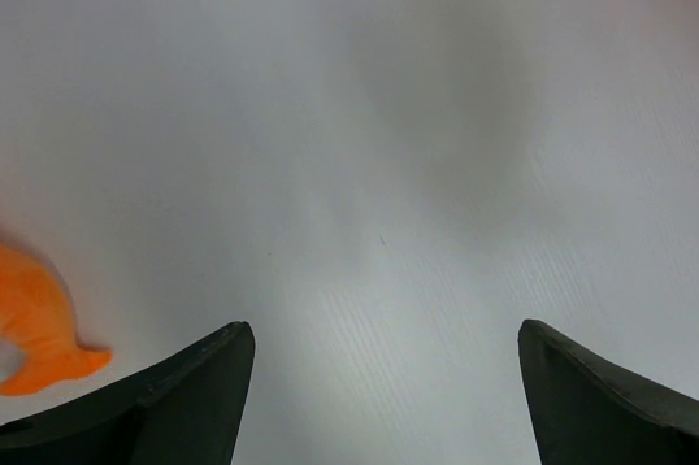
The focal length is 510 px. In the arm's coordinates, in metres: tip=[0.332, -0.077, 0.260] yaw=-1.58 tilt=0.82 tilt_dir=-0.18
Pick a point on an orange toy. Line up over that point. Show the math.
Orange toy: at (12, 300)
Where the gripper would land: (333, 274)
Offset right in the image ≈ -0.204 m
Offset up in the image ≈ -0.009 m
Image right, in the arm's axes = (cos(yaw), sin(yaw)) = (cos(-1.58), sin(-1.58)) = (-0.009, -1.000)
Image up, in the arm's axes = (-sin(yaw), cos(yaw)) = (1.000, -0.009)
Move = offset right · image right + offset up · image up = -0.204 · (-0.009, -1.000) + (-0.009) · (1.000, -0.009) = (-0.007, 0.204) m
Target = tip + move = (0.332, -0.077) + (-0.007, 0.204) = (0.325, 0.127) m
Distance to move = √((-0.007)² + 0.204²) = 0.204 m
Lined up to begin with (within 0.02 m)? 0.204 ≥ 0.02, so no
